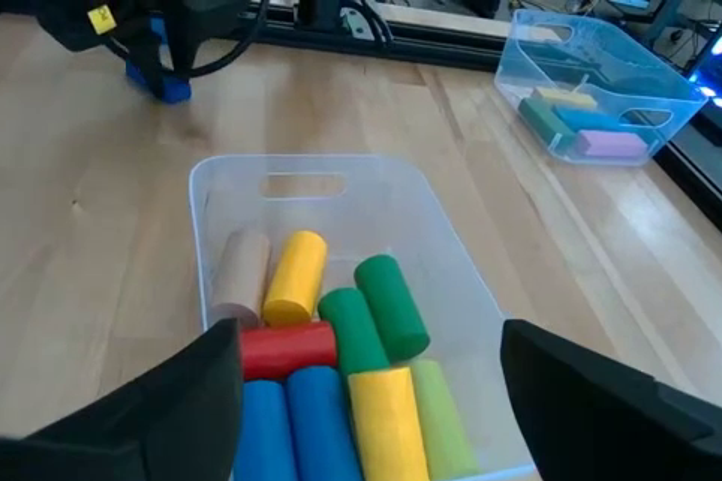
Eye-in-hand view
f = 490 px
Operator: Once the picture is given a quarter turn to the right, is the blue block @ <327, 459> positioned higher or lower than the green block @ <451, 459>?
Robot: Higher.
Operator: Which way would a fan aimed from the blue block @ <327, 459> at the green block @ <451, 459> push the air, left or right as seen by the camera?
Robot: Right.
